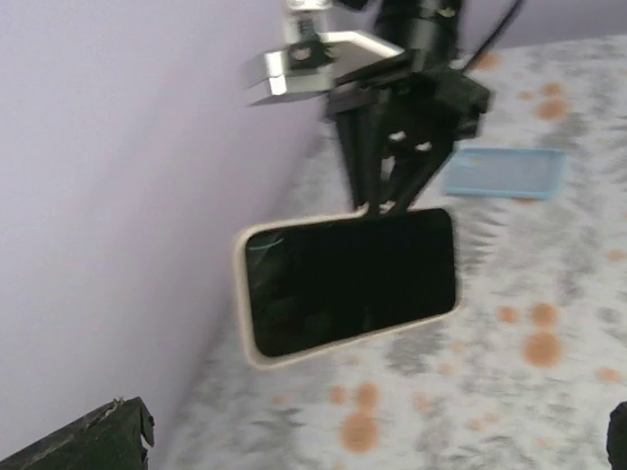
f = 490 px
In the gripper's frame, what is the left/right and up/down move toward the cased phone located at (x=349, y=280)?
left by 1.4 cm; down by 6.4 cm

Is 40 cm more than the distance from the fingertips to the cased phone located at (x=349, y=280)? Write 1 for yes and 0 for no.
1

